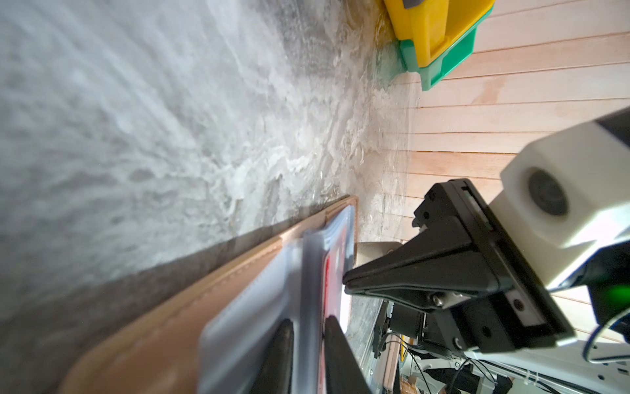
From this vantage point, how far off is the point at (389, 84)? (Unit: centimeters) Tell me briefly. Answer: The distance from the camera to the point at (389, 84) is 23.7 centimeters.
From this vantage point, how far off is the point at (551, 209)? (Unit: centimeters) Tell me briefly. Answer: The distance from the camera to the point at (551, 209) is 8.5 centimeters.
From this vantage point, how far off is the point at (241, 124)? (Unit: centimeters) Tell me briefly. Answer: The distance from the camera to the point at (241, 124) is 6.5 centimeters.
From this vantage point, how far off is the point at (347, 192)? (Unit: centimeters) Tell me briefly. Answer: The distance from the camera to the point at (347, 192) is 15.9 centimeters.
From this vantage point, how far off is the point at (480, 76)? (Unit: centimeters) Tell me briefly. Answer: The distance from the camera to the point at (480, 76) is 58.9 centimeters.
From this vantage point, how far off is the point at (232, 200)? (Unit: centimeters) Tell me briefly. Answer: The distance from the camera to the point at (232, 200) is 6.6 centimeters.
